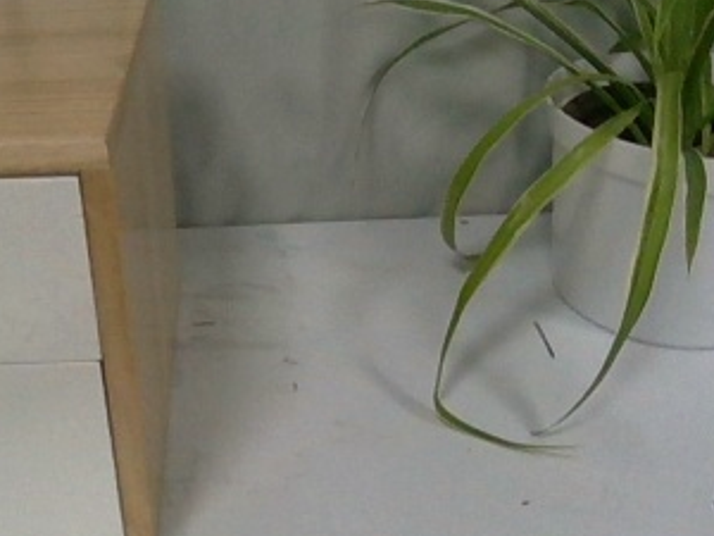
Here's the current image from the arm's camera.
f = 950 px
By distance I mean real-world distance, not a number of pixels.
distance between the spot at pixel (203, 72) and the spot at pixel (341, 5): 10.4 cm
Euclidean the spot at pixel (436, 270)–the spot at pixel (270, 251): 12.1 cm
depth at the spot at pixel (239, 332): 60.3 cm
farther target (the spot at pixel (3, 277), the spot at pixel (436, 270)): the spot at pixel (436, 270)
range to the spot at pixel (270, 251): 69.6 cm
